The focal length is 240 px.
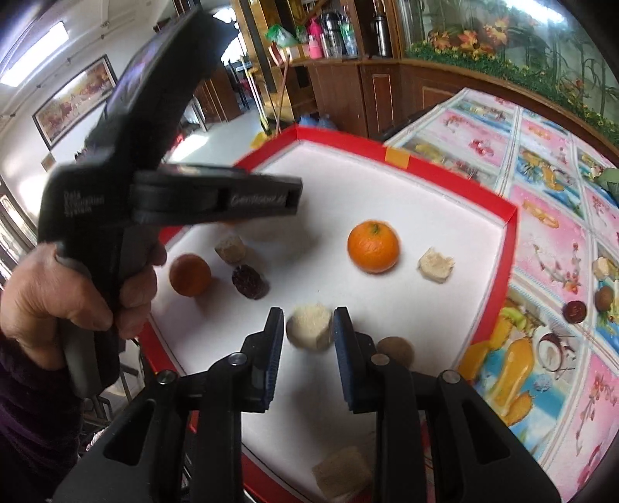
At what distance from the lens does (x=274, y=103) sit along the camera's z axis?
1804mm

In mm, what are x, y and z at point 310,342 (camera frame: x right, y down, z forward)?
(2, 44, 115)

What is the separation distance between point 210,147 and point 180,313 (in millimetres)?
2922

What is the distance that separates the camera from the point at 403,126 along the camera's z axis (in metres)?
0.29

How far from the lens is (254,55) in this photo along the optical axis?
1503 mm

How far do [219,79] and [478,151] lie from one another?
12.097 ft

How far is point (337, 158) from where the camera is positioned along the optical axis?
245mm

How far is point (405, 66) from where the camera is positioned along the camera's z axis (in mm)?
921

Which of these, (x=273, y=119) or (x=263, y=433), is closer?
(x=263, y=433)

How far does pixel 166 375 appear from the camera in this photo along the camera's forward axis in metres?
0.06

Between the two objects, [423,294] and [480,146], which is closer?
[423,294]

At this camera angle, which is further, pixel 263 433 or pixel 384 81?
pixel 384 81

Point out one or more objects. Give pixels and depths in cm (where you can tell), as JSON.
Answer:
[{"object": "brown fruit", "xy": [604, 298]}, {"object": "flowered tablecloth", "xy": [542, 248]}, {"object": "dark date", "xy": [575, 312]}, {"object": "tray", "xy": [451, 178], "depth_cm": 17.3}, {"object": "pale chunk", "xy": [310, 327], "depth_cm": 11.5}]

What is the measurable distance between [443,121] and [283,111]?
6.253 feet

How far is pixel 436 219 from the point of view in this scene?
0.574ft

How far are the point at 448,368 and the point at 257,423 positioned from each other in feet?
0.39

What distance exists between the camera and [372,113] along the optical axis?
4.060ft

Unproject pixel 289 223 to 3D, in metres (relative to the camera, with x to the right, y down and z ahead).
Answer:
(-0.015, -0.027, 0.200)
